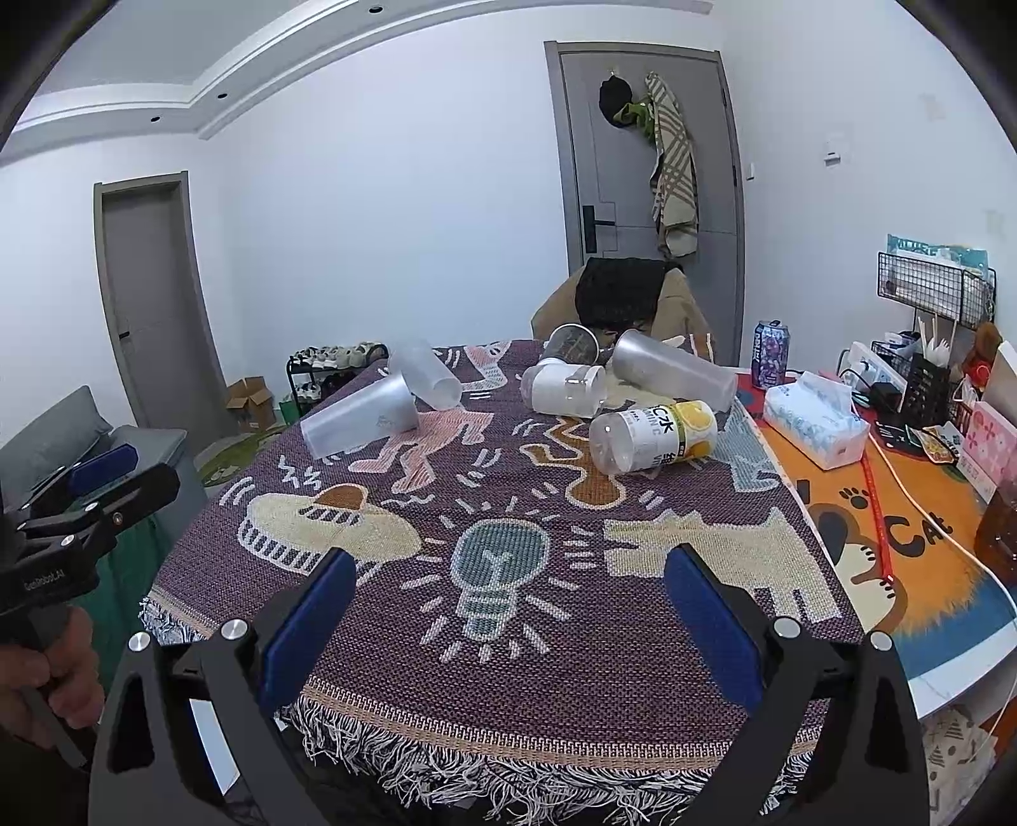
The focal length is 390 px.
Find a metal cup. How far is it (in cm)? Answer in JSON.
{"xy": [572, 343], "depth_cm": 60.2}
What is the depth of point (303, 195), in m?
1.752
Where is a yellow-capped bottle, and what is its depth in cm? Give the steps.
Location: (654, 434)
Opposite edges: (649, 407), (658, 466)
Span in pixels = √((658 − 649)² + (466 − 407)²) = 60 px
Actual span ≈ 6.1 cm
Distance = focal length × actual span ÷ span in pixels = 390 × 6.1 ÷ 60 = 39.6 cm
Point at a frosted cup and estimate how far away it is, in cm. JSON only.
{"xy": [360, 414], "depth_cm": 48.8}
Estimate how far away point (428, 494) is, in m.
0.401
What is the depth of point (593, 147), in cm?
145.4
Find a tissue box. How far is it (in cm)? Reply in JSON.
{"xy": [812, 426], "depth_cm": 36.5}
